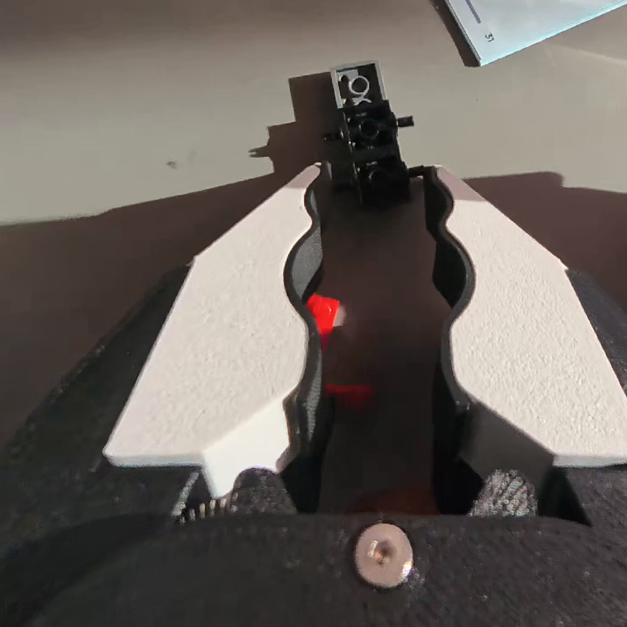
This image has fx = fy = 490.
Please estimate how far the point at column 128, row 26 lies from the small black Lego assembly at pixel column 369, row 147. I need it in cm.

9.2 cm.

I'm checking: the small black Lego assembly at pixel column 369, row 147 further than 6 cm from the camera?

Yes.

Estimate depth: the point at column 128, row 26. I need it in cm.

15.8 cm.

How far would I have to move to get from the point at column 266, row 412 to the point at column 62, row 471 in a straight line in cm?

2.5 cm.

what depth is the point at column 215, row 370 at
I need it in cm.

8.0 cm.

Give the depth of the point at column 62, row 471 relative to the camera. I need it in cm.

7.1 cm.

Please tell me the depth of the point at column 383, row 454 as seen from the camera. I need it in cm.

14.9 cm.

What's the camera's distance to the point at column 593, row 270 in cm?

14.1 cm.

